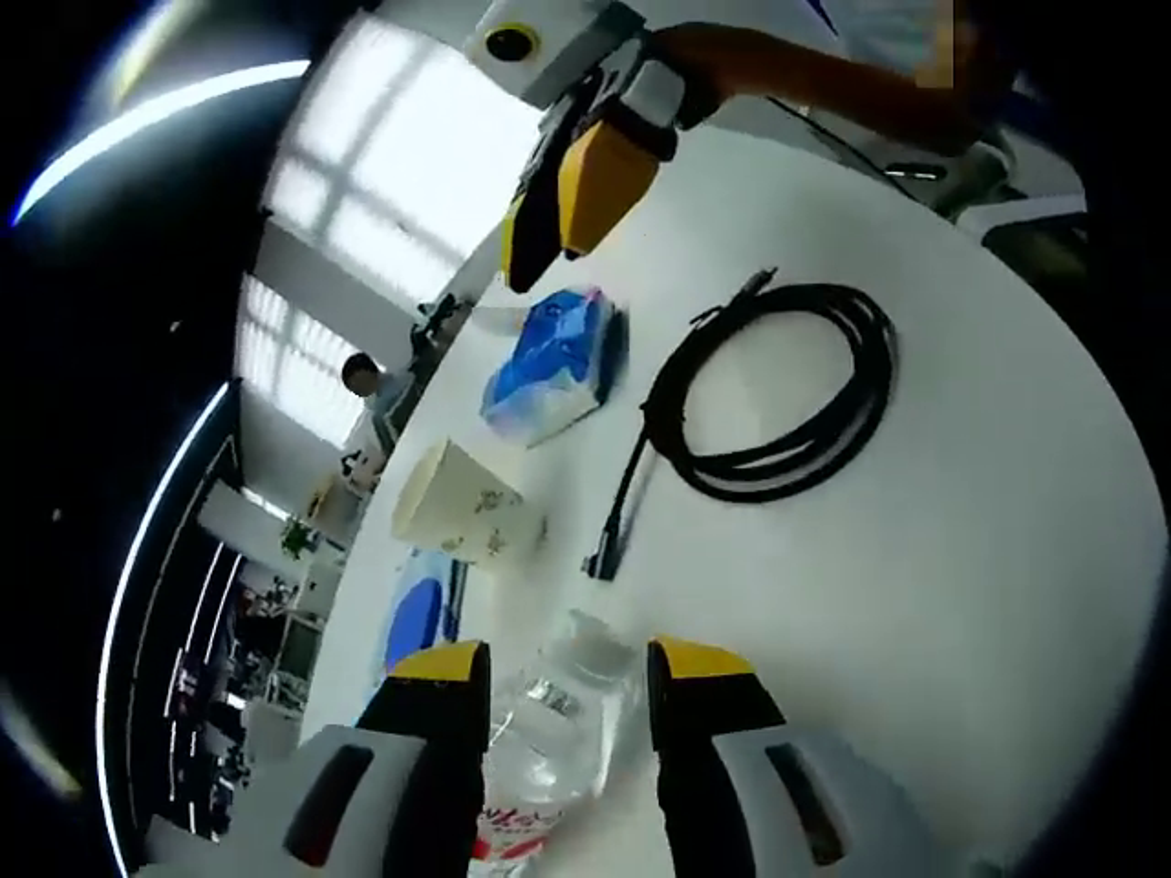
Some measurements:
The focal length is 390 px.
Looking at the picture, is the blue packet down or up from the paper cup? Just say which. up
The paper cup wider than 2.4 cm? Yes or no? yes
